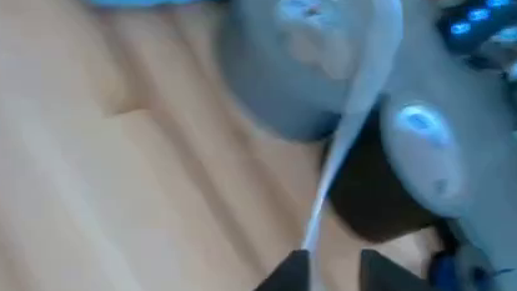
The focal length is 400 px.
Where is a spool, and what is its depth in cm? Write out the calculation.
Location: (291, 36)
Edges: (218, 48), (356, 64)
Apparent span = √((356 - 218)² + (64 - 48)²) = 139 px
Real span ≈ 11.4 cm
Depth = focal length × real span / apparent span = 400 × 11.4 / 139 = 32.8 cm
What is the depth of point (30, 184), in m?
0.207
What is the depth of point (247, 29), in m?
0.272
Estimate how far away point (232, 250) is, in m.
0.262
